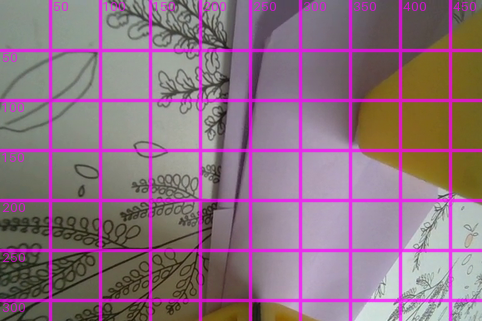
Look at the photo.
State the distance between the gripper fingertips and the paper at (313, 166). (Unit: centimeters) 4.7
